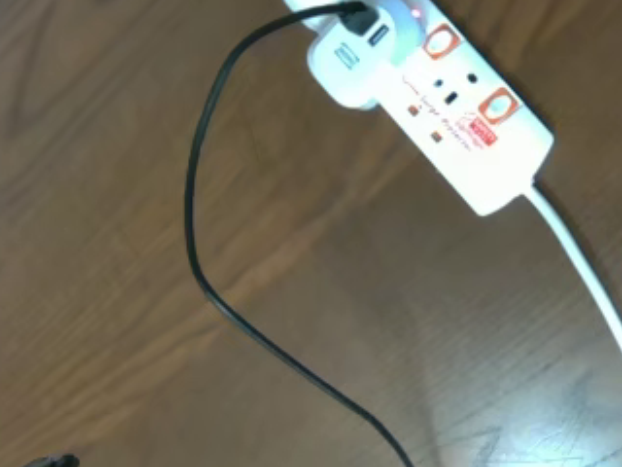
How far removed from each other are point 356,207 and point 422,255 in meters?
0.06

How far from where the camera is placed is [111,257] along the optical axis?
1.726ft

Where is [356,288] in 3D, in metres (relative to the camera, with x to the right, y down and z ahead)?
(0.034, 0.040, 0.449)

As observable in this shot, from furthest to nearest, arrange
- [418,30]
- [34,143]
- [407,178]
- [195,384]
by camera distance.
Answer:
[34,143] → [195,384] → [407,178] → [418,30]

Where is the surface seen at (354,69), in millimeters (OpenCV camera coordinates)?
(27, -97, 377)

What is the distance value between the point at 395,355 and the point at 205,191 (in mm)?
188

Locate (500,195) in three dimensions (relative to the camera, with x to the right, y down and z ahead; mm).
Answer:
(117, -23, 381)

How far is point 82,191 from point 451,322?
314mm

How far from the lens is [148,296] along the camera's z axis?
1.692ft

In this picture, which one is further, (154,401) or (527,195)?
(154,401)

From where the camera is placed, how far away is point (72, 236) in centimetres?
53.8

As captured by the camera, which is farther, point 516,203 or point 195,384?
point 195,384

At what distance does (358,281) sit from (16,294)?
0.31 meters

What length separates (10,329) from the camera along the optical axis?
1.881 ft

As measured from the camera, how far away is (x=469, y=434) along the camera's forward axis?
42.6 cm

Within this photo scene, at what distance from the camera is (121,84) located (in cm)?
50.8

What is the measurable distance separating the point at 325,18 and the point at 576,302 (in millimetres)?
244

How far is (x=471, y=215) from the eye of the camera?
1.357 ft

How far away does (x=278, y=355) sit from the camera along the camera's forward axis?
470 mm

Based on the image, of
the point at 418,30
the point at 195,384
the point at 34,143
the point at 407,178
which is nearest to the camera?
the point at 418,30

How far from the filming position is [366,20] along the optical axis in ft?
1.21

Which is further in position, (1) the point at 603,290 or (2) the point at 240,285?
(2) the point at 240,285

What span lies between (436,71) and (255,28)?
0.14m
